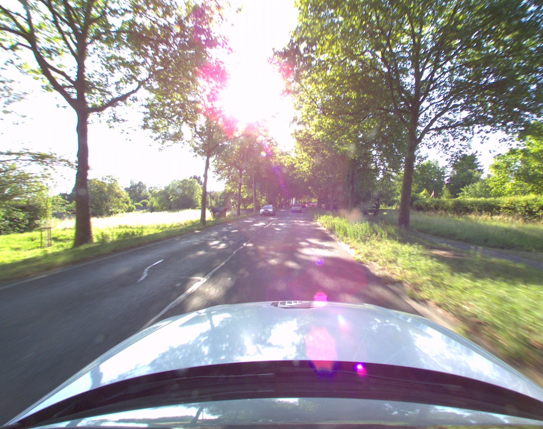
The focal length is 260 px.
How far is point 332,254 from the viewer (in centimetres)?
790

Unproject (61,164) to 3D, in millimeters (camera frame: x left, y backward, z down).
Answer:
(10736, -14142, -2552)

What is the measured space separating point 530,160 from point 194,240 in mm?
29518

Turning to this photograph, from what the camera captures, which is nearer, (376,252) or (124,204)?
(376,252)

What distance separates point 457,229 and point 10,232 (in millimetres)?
44113

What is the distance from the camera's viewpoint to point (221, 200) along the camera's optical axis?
262 feet

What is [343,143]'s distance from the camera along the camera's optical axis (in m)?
17.7

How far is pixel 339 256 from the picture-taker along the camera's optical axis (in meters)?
7.54

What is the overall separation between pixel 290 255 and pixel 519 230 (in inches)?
675

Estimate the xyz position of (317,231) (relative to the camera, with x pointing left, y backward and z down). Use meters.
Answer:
(-2.73, -15.10, 0.95)

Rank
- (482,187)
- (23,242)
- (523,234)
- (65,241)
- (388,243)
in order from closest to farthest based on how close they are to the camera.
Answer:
(388,243), (523,234), (23,242), (65,241), (482,187)

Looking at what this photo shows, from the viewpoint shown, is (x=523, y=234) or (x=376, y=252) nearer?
(x=376, y=252)

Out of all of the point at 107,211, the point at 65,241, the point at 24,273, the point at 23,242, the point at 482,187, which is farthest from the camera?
the point at 107,211

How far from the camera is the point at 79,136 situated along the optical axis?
10047mm

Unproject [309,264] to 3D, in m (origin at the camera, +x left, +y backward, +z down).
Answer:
(-0.99, -6.64, 1.25)

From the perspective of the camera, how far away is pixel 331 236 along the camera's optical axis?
12.4 metres

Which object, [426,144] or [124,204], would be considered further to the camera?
[124,204]

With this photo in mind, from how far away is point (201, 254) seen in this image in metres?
8.25

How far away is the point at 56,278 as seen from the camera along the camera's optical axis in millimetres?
5832

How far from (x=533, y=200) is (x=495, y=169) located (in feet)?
20.4

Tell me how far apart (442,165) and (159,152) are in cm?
1934

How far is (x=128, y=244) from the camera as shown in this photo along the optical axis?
9795 mm

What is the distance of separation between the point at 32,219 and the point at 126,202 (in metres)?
37.6
